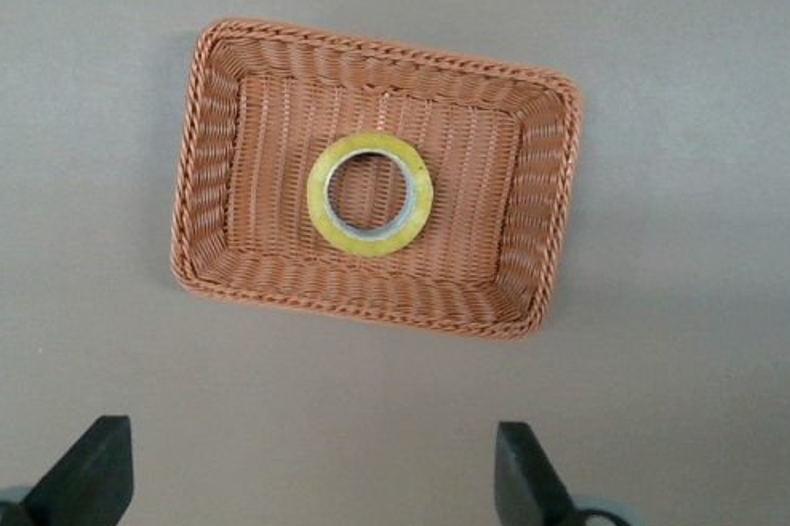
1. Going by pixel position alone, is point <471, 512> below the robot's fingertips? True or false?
True.
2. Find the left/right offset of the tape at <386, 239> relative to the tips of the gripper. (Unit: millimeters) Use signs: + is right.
+39
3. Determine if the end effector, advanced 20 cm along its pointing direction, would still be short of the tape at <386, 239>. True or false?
True.
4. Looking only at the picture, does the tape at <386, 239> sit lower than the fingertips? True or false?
False.
